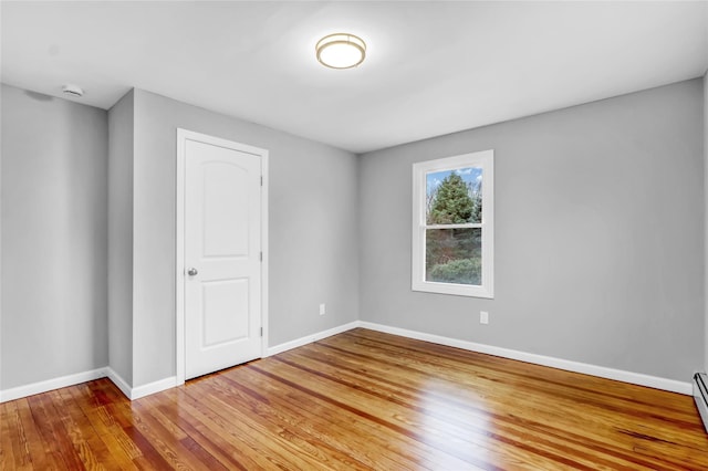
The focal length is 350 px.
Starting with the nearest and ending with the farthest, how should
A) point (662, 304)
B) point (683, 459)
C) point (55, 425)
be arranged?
point (683, 459) < point (55, 425) < point (662, 304)

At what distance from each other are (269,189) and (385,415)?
250 cm

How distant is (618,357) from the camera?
305 centimetres

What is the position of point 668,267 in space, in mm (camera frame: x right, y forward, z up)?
(2534, 2844, -254)

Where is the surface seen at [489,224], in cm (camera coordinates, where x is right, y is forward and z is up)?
(147, 383, 11)

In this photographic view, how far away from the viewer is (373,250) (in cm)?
490

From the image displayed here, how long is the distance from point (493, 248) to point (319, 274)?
2.08m

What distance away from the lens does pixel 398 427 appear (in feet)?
7.68

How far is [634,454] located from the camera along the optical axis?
79.7 inches

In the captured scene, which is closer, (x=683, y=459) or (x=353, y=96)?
(x=683, y=459)

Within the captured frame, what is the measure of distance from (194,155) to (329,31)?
1781 millimetres

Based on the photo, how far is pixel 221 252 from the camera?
3408 mm

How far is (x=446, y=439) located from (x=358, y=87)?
2.63m

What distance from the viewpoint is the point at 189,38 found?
7.15 ft

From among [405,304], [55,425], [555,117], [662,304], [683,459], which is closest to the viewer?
[683,459]

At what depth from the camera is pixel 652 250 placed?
2914 mm

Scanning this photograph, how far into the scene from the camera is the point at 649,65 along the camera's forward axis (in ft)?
8.38

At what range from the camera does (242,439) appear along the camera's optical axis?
222 centimetres

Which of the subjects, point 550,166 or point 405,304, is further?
point 405,304

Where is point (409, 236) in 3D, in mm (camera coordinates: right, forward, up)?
(715, 4520, -7)

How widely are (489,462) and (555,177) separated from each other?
2.60 m

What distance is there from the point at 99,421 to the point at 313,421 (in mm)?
1485

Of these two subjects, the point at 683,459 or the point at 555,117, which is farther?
the point at 555,117
